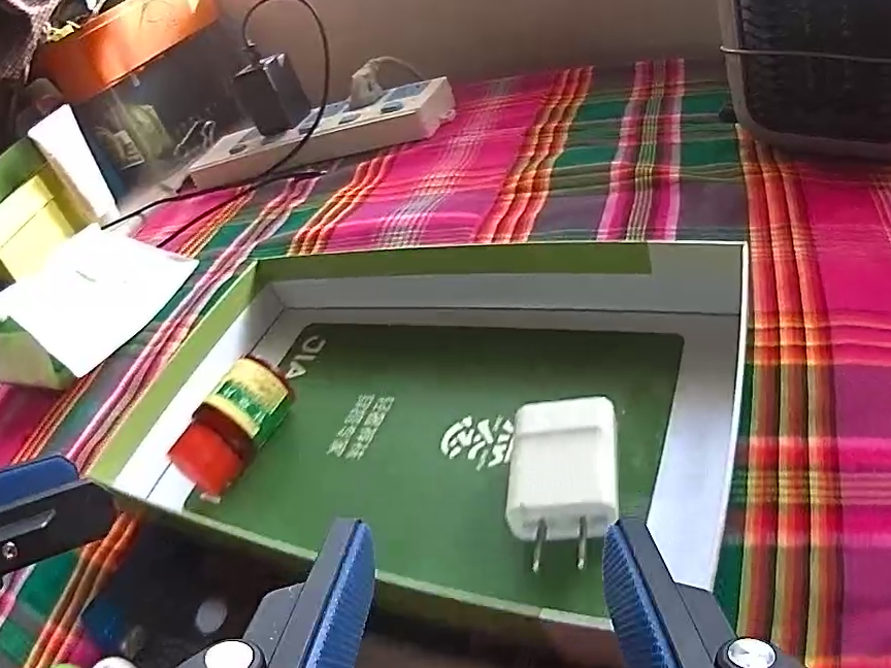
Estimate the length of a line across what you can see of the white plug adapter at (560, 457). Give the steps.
Physical span ≈ 4.5 cm
Edges: (560, 399), (562, 541)
Span in the image = √((562 − 560)² + (541 − 399)²) = 142 px
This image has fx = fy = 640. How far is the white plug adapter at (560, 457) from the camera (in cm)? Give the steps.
Distance from the camera = focal length × physical span ÷ span in the image = 640 × 4.5 ÷ 142 = 20.3 cm
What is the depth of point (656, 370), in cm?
23.0
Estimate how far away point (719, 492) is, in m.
0.19
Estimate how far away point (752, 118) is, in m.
0.31
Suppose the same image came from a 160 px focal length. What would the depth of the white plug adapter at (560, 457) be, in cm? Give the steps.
Distance from the camera = focal length × physical span ÷ span in the image = 160 × 4.5 ÷ 142 = 5.1 cm
